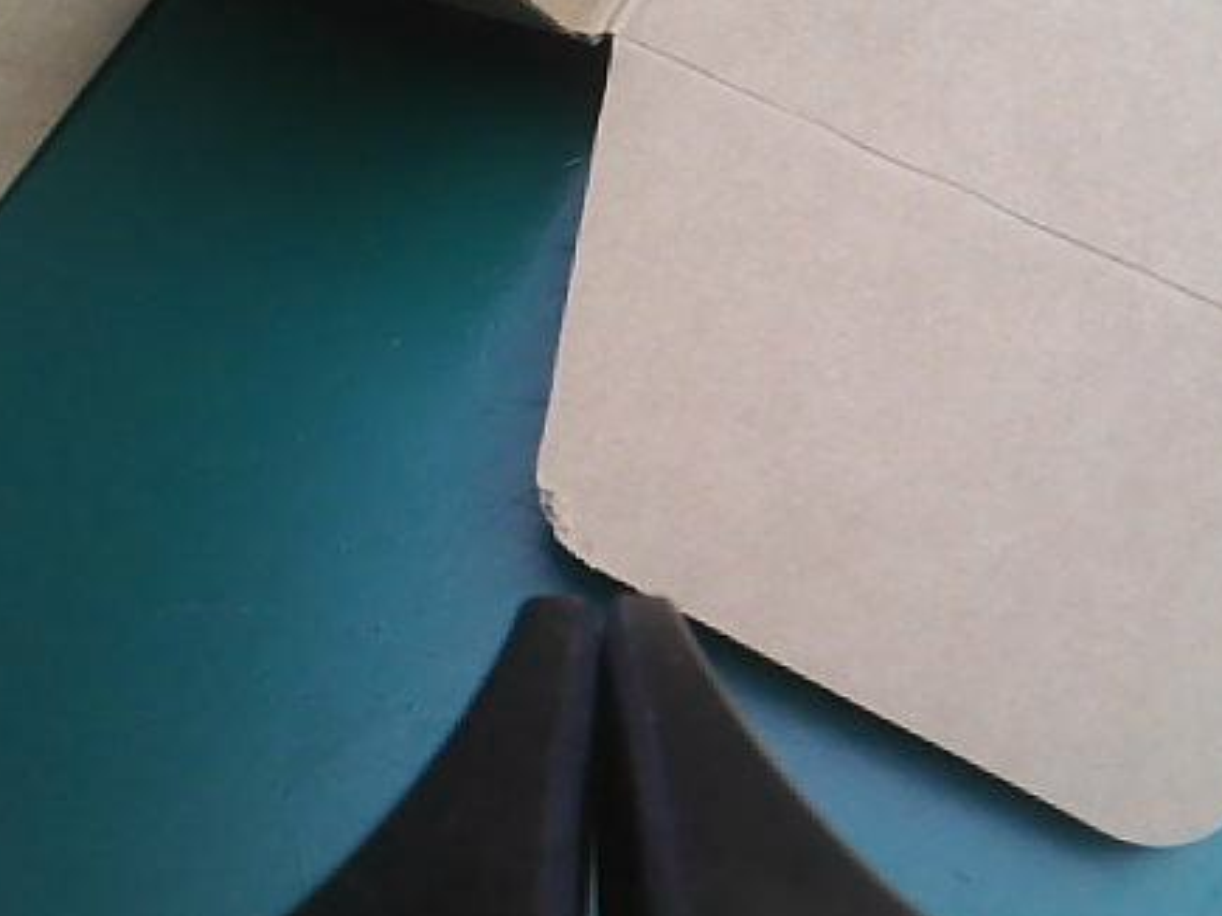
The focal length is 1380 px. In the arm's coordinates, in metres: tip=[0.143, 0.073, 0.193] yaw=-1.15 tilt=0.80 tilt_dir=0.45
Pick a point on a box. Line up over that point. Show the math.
Box: at (1007, 428)
Spot straight below the gripper: (597, 827)
Offset right in the picture ≈ 0.073 m
Offset up in the picture ≈ 0.070 m
Picture right, in the arm's axes = (cos(yaw), sin(yaw)) = (cos(-1.15), sin(-1.15)) = (0.408, -0.913)
Picture up, in the arm's axes = (-sin(yaw), cos(yaw)) = (0.913, 0.408)
Move = offset right × picture right + offset up × picture up = 0.073 × (0.408, -0.913) + 0.070 × (0.913, 0.408) = (0.094, -0.038) m
New position = tip + move = (0.143, 0.073) + (0.094, -0.038) = (0.237, 0.035) m
Distance to move = √(0.094² + (-0.038)²) = 0.101 m
Lined up before the move (within 0.02 m)? 0.101 ≥ 0.02, so no
